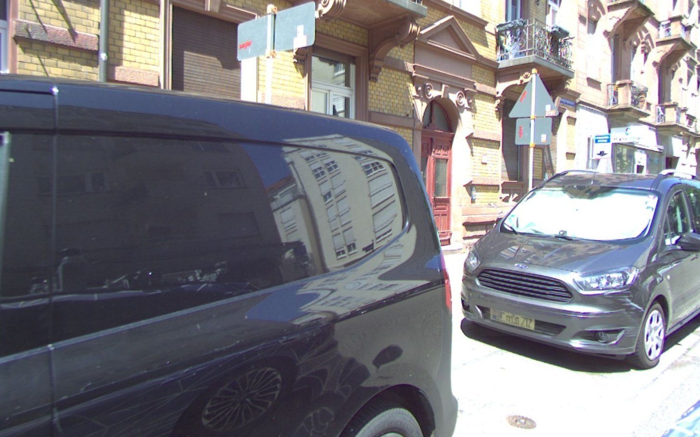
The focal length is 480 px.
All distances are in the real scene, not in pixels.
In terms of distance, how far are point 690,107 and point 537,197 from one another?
2703 cm

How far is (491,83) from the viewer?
1188cm

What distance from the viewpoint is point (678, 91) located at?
80.1ft

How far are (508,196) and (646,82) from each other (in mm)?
15853

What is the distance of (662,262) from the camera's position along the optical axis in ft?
14.4

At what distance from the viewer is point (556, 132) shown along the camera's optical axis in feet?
49.4

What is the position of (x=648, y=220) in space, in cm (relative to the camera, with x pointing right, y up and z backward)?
(262, 0, -455)

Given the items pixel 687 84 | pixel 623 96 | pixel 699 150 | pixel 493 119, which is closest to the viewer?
pixel 493 119

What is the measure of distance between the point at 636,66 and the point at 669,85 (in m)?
4.11

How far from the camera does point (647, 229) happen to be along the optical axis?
4.41 m

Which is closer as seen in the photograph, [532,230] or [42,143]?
[42,143]

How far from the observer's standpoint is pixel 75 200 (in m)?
1.14

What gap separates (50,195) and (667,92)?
88.1 ft

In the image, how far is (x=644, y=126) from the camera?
17.0 m

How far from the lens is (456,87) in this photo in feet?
35.7

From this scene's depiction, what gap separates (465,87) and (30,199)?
10858 millimetres

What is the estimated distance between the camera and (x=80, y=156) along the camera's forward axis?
1.14 m

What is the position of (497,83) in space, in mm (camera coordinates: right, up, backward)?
(3514, 3145, -11812)

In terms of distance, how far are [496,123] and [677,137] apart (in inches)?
658

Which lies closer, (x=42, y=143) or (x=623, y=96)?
(x=42, y=143)

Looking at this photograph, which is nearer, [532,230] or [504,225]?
[532,230]

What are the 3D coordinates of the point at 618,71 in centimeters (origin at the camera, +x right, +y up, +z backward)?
(986, 525, -1858)

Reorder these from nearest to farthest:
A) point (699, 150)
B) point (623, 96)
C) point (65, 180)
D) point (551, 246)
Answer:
1. point (65, 180)
2. point (551, 246)
3. point (623, 96)
4. point (699, 150)
